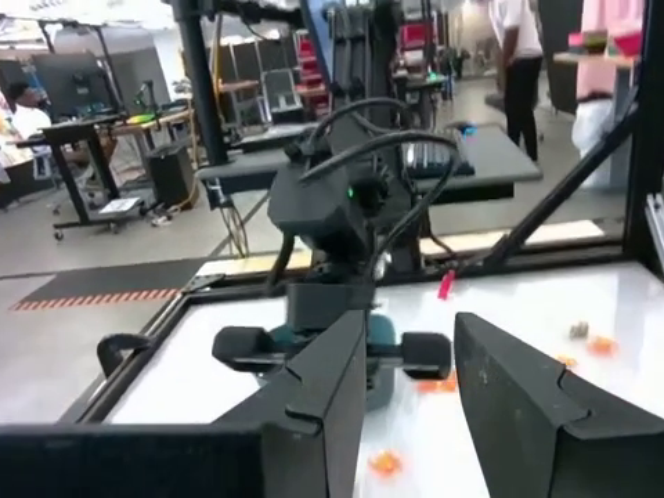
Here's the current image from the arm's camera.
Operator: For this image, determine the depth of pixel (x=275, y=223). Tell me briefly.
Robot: The camera sees pixel (x=275, y=223) at a depth of 0.328 m.
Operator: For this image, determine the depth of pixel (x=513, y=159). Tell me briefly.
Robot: The camera sees pixel (x=513, y=159) at a depth of 1.050 m.
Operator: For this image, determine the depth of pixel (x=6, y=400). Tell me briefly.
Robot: The camera sees pixel (x=6, y=400) at a depth of 2.105 m.
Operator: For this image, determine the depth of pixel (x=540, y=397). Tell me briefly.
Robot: The camera sees pixel (x=540, y=397) at a depth of 0.063 m.
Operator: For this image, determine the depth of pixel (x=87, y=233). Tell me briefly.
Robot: The camera sees pixel (x=87, y=233) at a depth of 4.243 m.
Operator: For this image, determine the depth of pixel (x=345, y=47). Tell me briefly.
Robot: The camera sees pixel (x=345, y=47) at a depth of 0.480 m.
